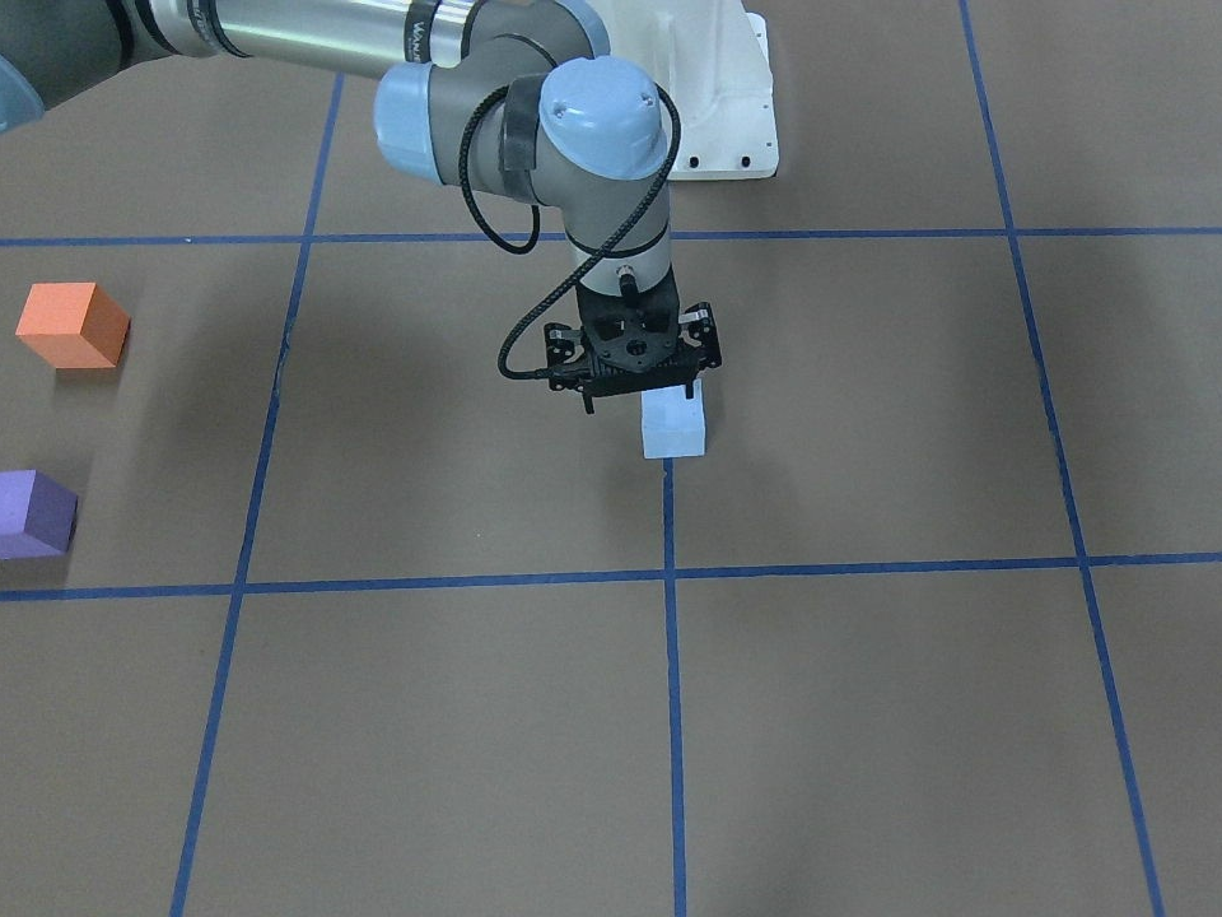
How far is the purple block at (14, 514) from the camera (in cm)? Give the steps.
Endpoints: (4, 558), (24, 471)
Real span ≈ 8.3 cm
Apparent span = √((24 − 4)² + (558 − 471)²) = 89 px
Focal length ≈ 880 px
Distance from the camera = focal length × real span / apparent span = 880 × 8.3 / 89 = 82.1 cm
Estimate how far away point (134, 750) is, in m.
0.751
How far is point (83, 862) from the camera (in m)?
0.713
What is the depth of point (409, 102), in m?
0.572
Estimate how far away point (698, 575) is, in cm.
83.7
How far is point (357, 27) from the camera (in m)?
0.676
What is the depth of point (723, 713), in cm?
78.1
